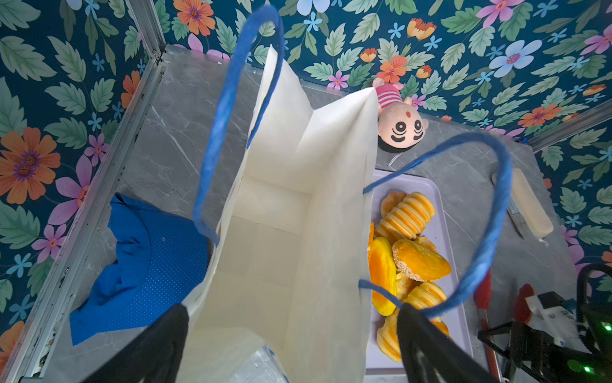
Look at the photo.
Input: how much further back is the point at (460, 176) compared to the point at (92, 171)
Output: 161 millimetres
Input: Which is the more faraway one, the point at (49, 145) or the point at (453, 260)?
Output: the point at (453, 260)
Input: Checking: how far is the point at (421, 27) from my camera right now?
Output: 477 millimetres
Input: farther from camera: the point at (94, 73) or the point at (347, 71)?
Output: the point at (347, 71)
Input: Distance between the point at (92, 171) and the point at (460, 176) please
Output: 883 millimetres
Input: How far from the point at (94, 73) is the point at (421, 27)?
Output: 682 millimetres
